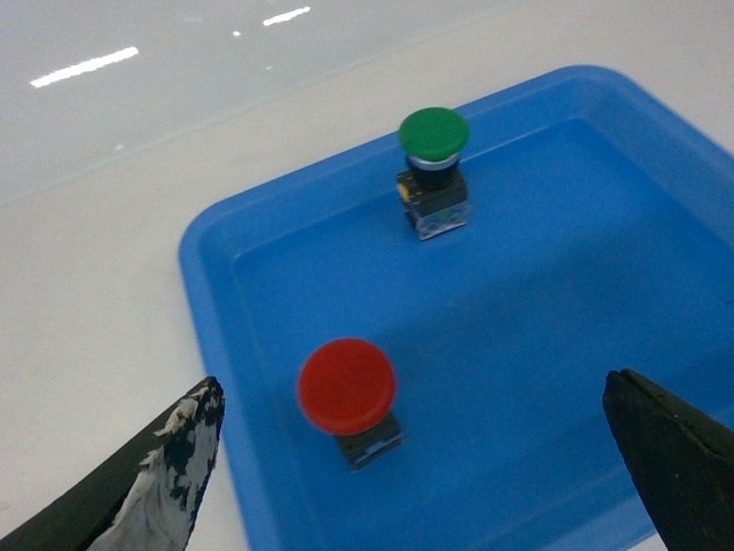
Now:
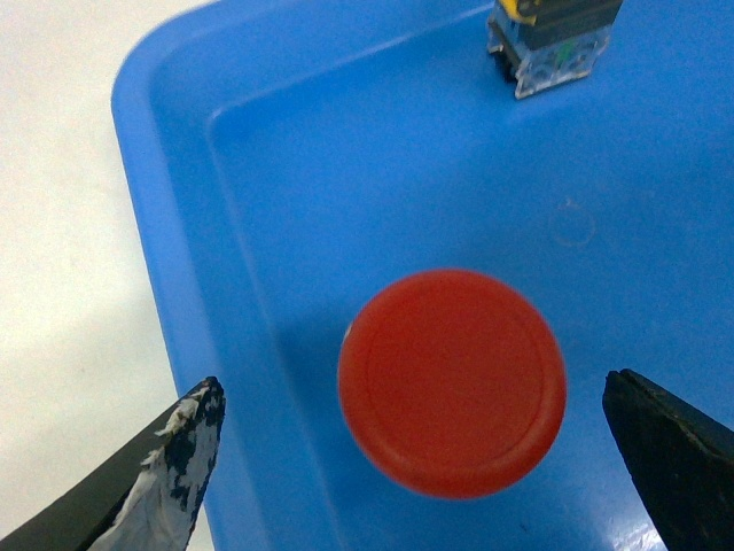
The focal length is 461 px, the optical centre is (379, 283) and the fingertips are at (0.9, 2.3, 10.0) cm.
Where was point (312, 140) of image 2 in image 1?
[295, 268]
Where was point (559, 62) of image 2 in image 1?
[443, 219]
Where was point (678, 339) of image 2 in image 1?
[517, 382]
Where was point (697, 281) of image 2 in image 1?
[529, 348]
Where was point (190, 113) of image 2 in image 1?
[222, 256]
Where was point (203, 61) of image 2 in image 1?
[231, 225]
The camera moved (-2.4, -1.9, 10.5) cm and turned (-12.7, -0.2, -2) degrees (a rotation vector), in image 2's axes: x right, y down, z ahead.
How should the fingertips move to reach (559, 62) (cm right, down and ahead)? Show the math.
In image 1: (443, 219)
Lens distortion: small
Without the rotation = (443, 219) rotated by (12.7, 0.2, 2) degrees = (453, 112)
Parallax in x = 453 - 559 = -106 px
Pixels from centre = 453 - 379 = 74 px
Depth = (focal length * move right - pixels from centre * move ahead) / parallax = (461 * (-2.4) - 74 * 10.5) / (-106) = (-1106.4 - 777) / (-106) = -1883.4 / (-106) = 17.8 cm
Right of the camera = (x - centre x) * depth / focal length = (559 - 379) * 17.8 / 461 = 7.0 cm
Down from the camera = (y - centre y) * depth / focal length = (62 - 283) * 17.8 / 461 = -8.5 cm
Offset = (right, down, depth) - fingertips = (7.0, -8.5, 17.8) - (0.9, 2.3, 10.0) = (6.1, -10.8, 7.8) cm
Between the fingers? no
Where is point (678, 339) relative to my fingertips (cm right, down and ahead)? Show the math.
In image 1: (517, 382)
Lens distortion: small
Without the rotation = (517, 382) rotated by (12.7, 0.2, 2) degrees = (514, 283)
Parallax in x = 514 - 678 = -164 px
Pixels from centre = 514 - 379 = 135 px
Depth = (focal length * move right - pixels from centre * move ahead) / parallax = (461 * (-2.4) - 135 * 10.5) / (-164) = (-1106.4 - 1417.5) / (-164) = -2523.9 / (-164) = 15.4 cm
Right of the camera = (x - centre x) * depth / focal length = (678 - 379) * 15.4 / 461 = 10.0 cm
Down from the camera = (y - centre y) * depth / focal length = (339 - 283) * 15.4 / 461 = 1.9 cm
Offset = (right, down, depth) - fingertips = (10.0, 1.9, 15.4) - (0.9, 2.3, 10.0) = (9.1, -0.4, 5.4) cm
Between the fingers? no
